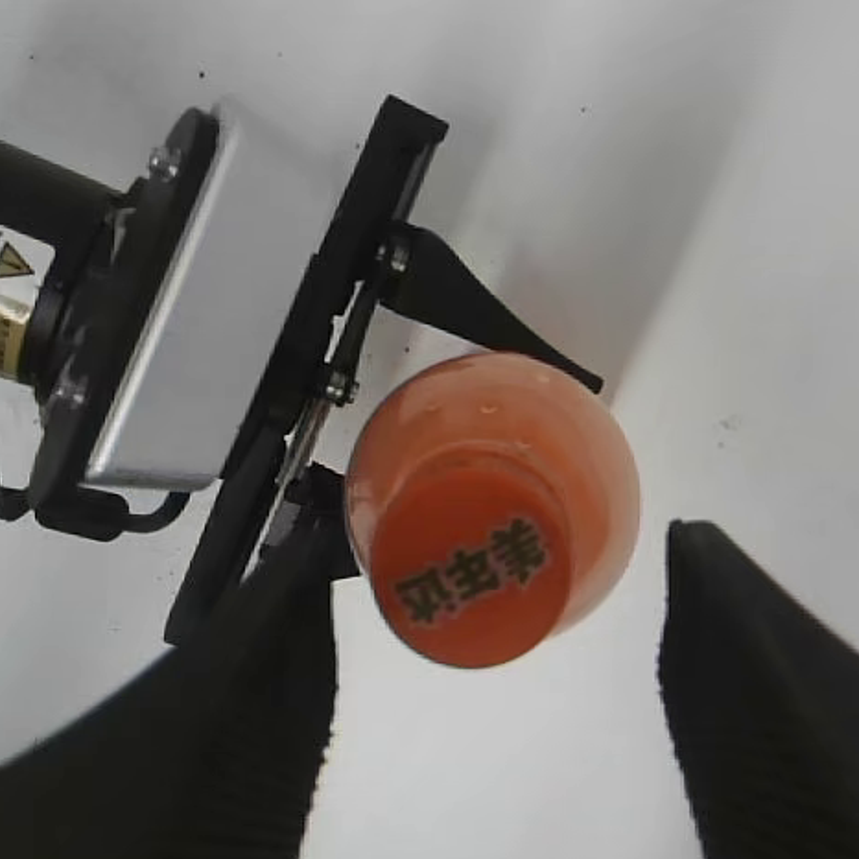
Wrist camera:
Which way is the label near (x=11, y=262), left or right of the gripper jaws?
In this image, the label near (x=11, y=262) sits on the gripper's left.
how far forward along the gripper's pointing direction is the label near (x=11, y=262) relative to the finger tips
Roughly is fine.
The gripper's remaining advance to be level with the label near (x=11, y=262) is 11 cm.
